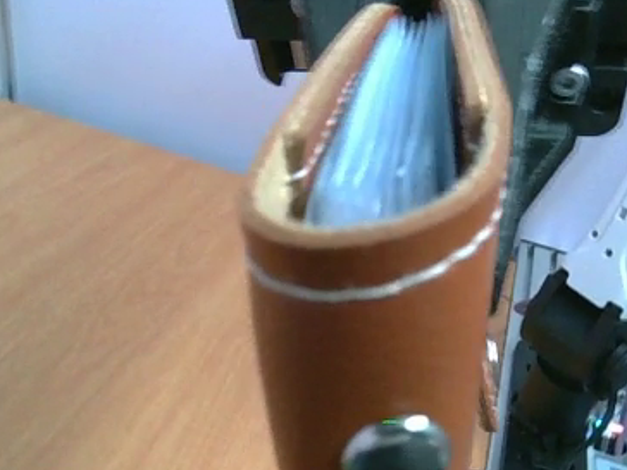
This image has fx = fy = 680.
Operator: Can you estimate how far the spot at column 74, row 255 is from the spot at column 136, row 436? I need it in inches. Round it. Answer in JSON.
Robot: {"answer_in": 9}
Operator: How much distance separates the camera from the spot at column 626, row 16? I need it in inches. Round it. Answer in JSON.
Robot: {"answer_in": 6}
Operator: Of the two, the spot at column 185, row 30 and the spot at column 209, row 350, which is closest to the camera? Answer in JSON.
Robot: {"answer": "spot at column 209, row 350"}
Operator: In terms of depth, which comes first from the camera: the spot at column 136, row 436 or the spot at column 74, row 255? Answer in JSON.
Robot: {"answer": "spot at column 136, row 436"}
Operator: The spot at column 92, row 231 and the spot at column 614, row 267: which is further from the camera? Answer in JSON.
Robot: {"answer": "spot at column 92, row 231"}
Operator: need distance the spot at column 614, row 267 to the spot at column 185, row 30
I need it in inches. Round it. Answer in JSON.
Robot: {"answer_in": 23}
